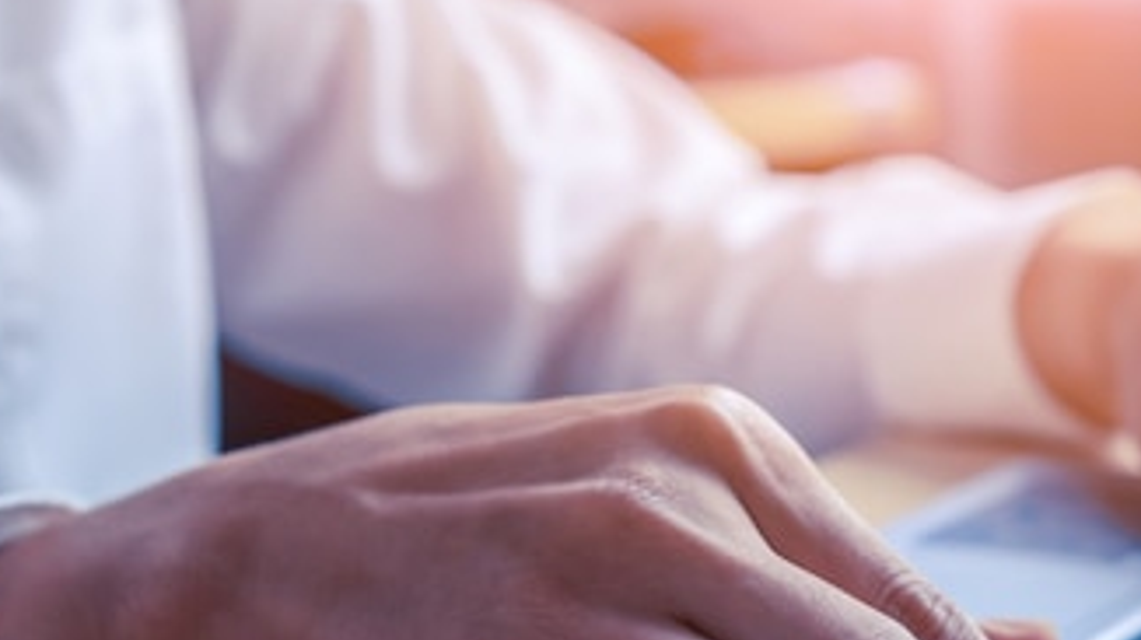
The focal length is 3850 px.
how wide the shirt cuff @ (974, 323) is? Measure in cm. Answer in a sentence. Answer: The shirt cuff @ (974, 323) measures 7.2 cm across.
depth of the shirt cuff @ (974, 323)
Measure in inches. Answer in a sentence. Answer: The shirt cuff @ (974, 323) is at a depth of 40.8 in.
